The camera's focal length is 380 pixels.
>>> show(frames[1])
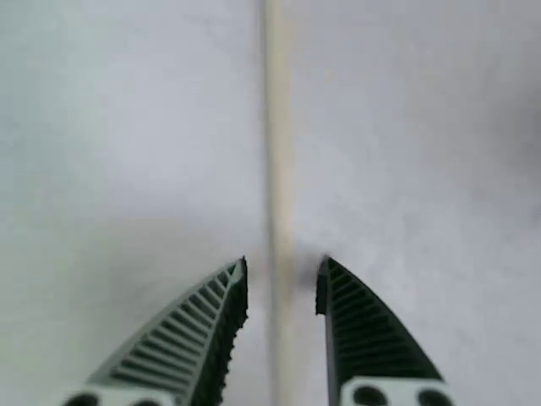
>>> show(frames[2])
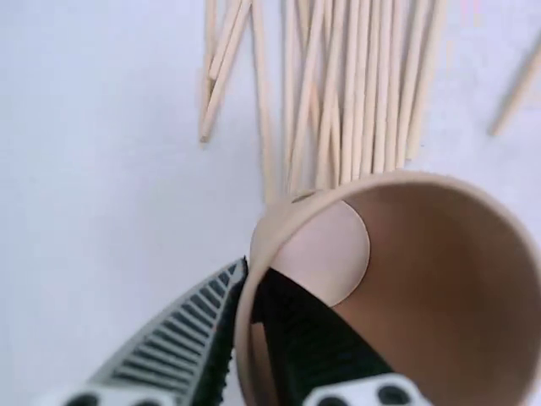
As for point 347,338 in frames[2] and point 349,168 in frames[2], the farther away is point 349,168 in frames[2].
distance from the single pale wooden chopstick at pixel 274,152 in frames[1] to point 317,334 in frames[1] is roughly 7.1 cm
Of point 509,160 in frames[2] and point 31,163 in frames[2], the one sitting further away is point 31,163 in frames[2].
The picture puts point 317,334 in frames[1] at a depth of 14.4 cm.
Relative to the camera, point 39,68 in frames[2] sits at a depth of 32.0 cm.
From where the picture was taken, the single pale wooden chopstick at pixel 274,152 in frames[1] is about 12.1 cm away.
